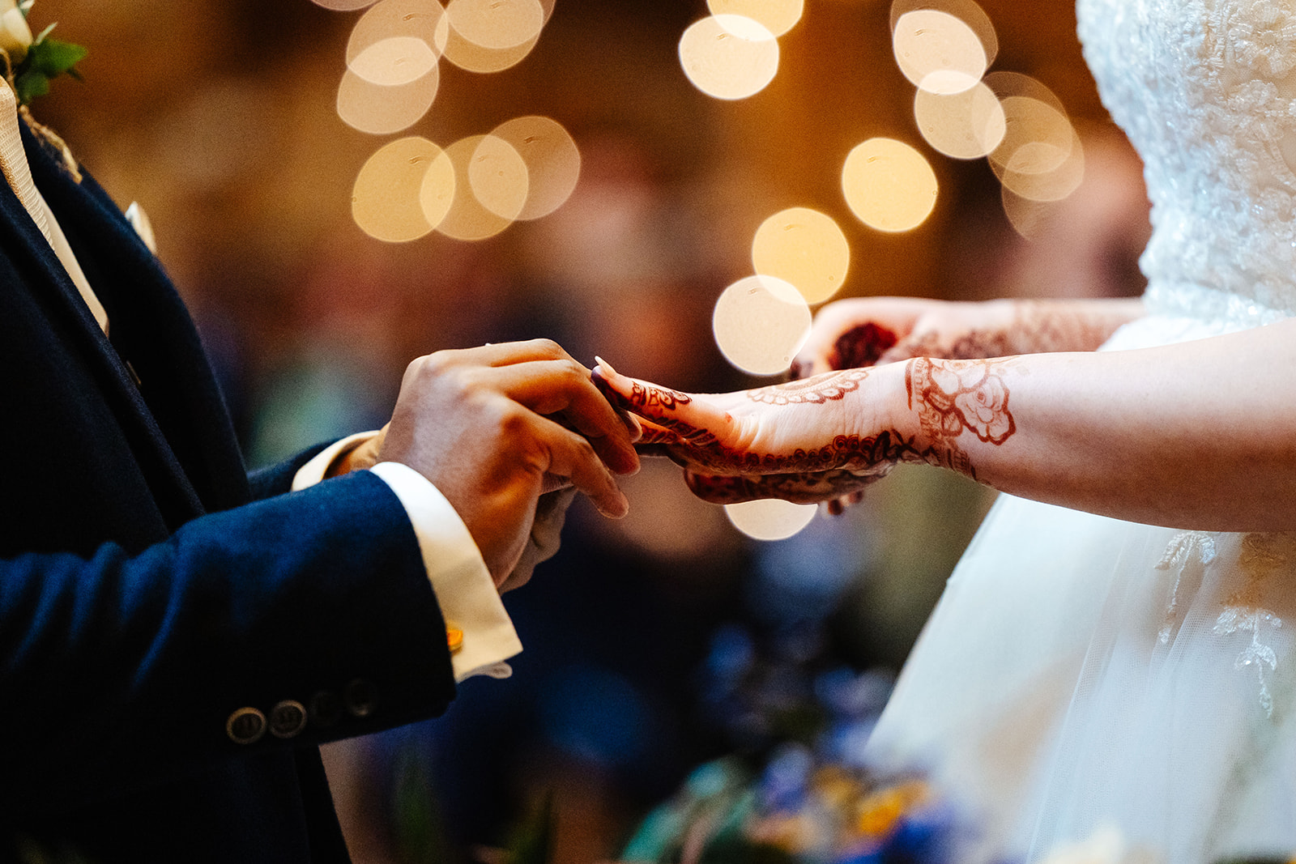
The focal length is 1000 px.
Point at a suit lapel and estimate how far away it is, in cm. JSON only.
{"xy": [82, 319], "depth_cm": 38.8}
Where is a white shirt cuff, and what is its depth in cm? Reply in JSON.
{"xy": [457, 576], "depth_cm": 35.1}
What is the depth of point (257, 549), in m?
0.338
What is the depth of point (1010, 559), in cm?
53.2
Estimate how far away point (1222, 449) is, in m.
0.382
